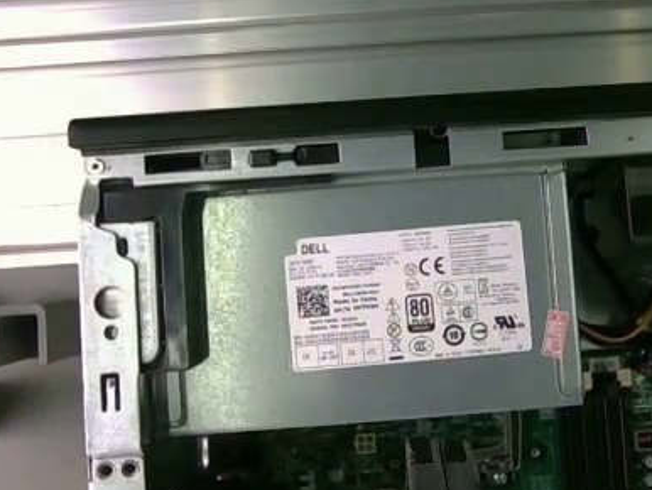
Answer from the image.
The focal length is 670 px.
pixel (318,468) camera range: 36 cm
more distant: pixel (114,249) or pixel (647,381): pixel (647,381)
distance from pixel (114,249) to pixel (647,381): 28 cm
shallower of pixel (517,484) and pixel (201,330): pixel (201,330)
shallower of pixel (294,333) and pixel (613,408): pixel (294,333)
